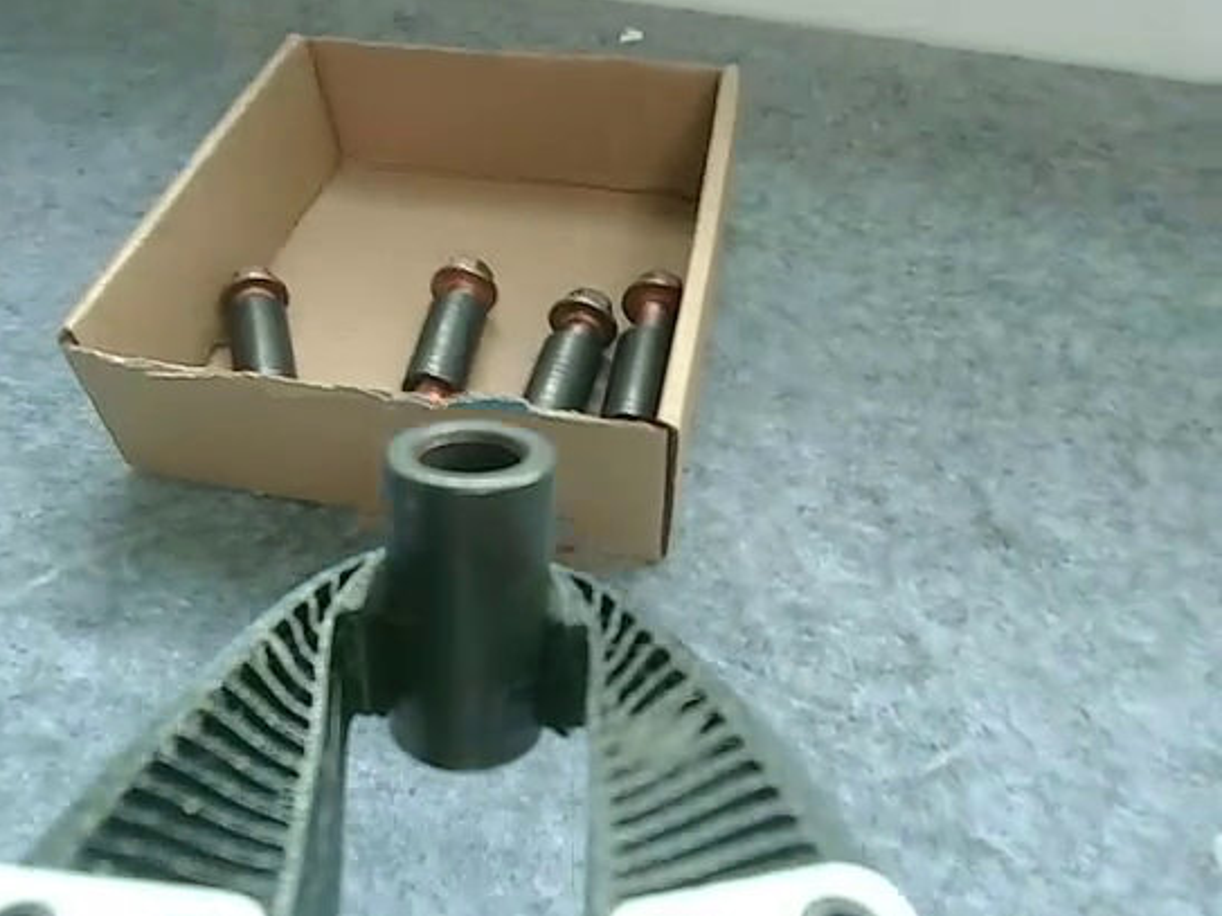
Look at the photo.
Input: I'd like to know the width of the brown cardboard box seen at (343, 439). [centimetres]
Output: 15.5 centimetres.
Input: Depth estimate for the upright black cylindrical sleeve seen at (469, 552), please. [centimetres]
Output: 10.2 centimetres.
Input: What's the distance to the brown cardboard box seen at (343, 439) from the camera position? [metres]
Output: 0.246 metres.
